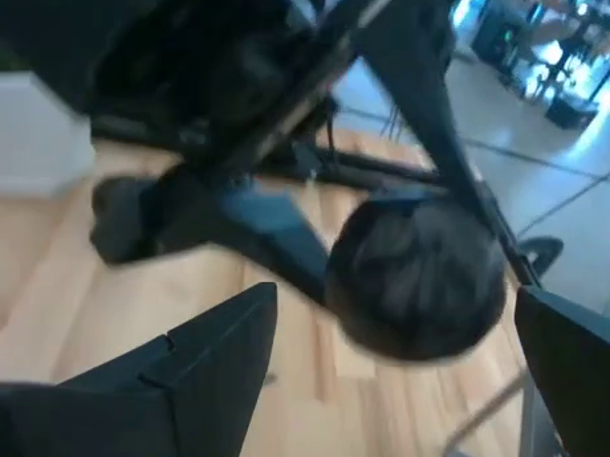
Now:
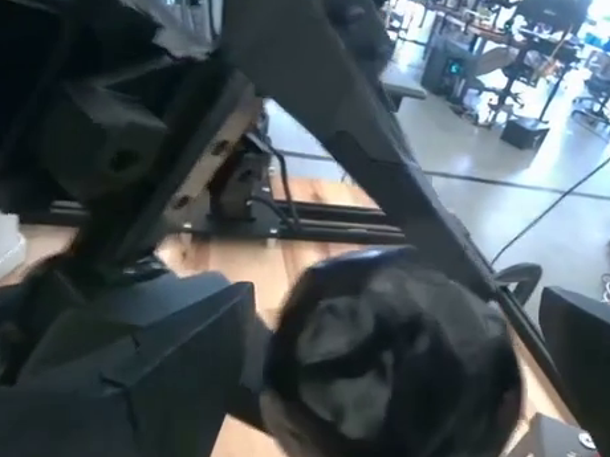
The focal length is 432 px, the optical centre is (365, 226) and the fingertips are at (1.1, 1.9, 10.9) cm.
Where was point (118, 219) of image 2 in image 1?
[227, 142]
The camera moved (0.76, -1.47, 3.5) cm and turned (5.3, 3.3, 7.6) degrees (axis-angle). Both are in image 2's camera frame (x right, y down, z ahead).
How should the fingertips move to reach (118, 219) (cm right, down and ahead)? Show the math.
Same point in image 1: (227, 142)
Lens distortion: small
With the camera's turn undone = (227, 142) rotated by (-5.3, -3.3, -7.6) degrees = (193, 202)
Shift in x = 193 - 118 = 75 px
Pixels from centre = 193 - 365 = -172 px
Depth = (focal length * move right - pixels from centre * move ahead) / shift = (432 * 0.76 - (-172) * 3.5) / 75 = (328.32 - (-602)) / 75 = 930.32 / 75 = 12.4 cm
Right of the camera = (x - centre x) * depth / focal length = (118 - 365) * 12.4 / 432 = -7.1 cm
Down from the camera = (y - centre y) * depth / focal length = (219 - 226) * 12.4 / 432 = -0.2 cm
From the fingertips = (right, down, depth) - fingertips = (-7.1, -0.2, 12.4) - (1.1, 1.9, 10.9) = (-8.2, -2.1, 1.5) cm
Would the fingertips close on that exact spot? no
